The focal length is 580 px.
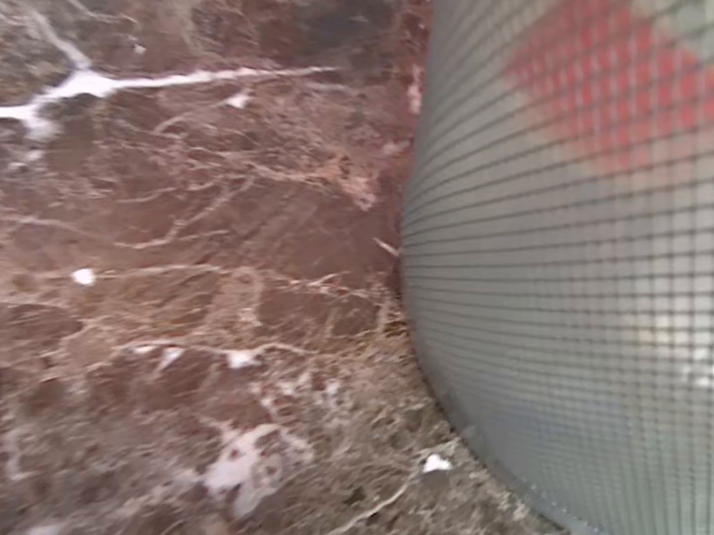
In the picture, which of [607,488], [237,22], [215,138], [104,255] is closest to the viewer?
[607,488]

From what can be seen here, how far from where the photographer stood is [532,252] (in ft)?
0.40

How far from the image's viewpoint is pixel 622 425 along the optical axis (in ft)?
0.40

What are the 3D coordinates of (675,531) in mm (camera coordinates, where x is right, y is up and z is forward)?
(86, -67, 142)

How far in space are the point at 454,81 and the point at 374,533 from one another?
128 millimetres

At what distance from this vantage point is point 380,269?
23.2cm

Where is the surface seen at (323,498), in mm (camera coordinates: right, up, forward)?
(-10, -70, 186)

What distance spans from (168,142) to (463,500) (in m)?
0.17

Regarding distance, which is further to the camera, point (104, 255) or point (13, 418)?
point (104, 255)

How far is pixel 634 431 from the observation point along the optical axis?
0.12 metres

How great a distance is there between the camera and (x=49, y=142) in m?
0.25

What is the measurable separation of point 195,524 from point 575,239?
13.9 centimetres

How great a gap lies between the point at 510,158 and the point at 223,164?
0.514 feet

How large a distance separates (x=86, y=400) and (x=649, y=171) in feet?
0.59

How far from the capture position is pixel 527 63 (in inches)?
4.27

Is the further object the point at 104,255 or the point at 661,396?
the point at 104,255

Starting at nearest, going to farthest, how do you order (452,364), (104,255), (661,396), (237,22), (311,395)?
(661,396) < (452,364) < (311,395) < (104,255) < (237,22)

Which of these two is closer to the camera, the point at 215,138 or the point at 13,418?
the point at 13,418

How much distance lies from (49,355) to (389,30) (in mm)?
202

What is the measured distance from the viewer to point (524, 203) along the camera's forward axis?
0.395 feet

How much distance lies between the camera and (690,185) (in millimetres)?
88

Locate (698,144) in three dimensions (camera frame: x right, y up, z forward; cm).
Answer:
(5.2, 1.7, 8.5)

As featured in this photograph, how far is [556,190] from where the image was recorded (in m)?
0.11
